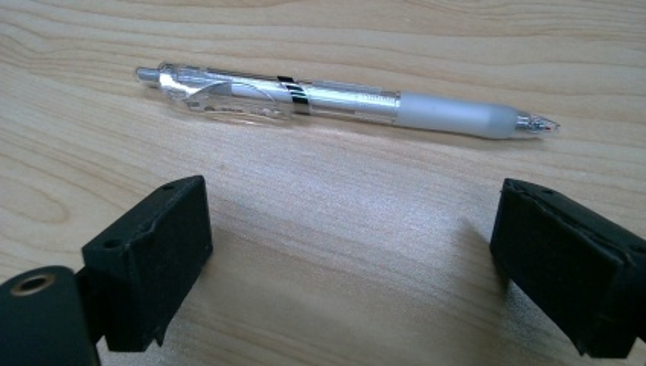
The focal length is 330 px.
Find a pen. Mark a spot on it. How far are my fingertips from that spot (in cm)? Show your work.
Where the fingertips would meet: at (348, 202), depth ≈ 11.2 cm
Pen: at (214, 90), depth ≈ 11.4 cm
Ahead = object depth - fingertip depth = 11.4 - 11.2 = 0.2 cm
Right of the fingertips ≈ -4.6 cm
Down from the fingertips ≈ -3.8 cm
Total distance = √(ahead² + right² + down²) = √(0.2² + (-4.6)² + (-3.8)²) = 6.0 cm
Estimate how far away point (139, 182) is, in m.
0.108
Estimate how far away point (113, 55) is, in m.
0.133
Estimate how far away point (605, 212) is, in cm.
10.3
